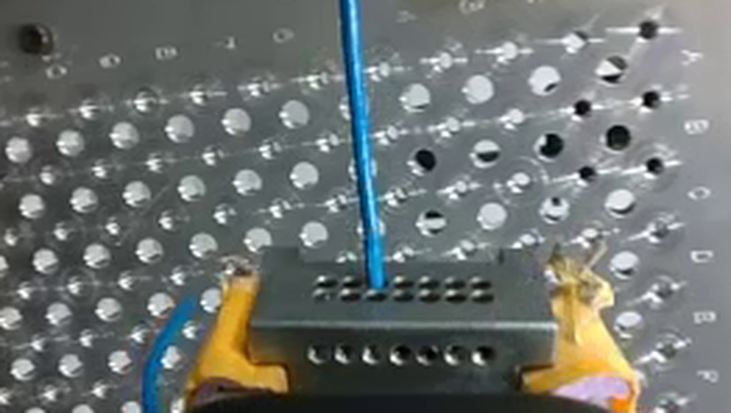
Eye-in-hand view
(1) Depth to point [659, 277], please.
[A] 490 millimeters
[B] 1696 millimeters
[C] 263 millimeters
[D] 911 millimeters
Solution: [C] 263 millimeters
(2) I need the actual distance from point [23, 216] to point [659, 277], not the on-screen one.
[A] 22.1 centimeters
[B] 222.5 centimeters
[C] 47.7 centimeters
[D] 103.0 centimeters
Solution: [A] 22.1 centimeters
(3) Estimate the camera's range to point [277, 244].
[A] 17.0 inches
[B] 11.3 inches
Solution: [B] 11.3 inches
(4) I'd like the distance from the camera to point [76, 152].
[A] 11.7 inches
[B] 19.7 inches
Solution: [A] 11.7 inches
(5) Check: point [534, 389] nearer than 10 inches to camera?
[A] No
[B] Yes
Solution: [B] Yes
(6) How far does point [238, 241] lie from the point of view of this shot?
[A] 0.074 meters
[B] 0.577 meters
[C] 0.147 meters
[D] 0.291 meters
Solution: [D] 0.291 meters
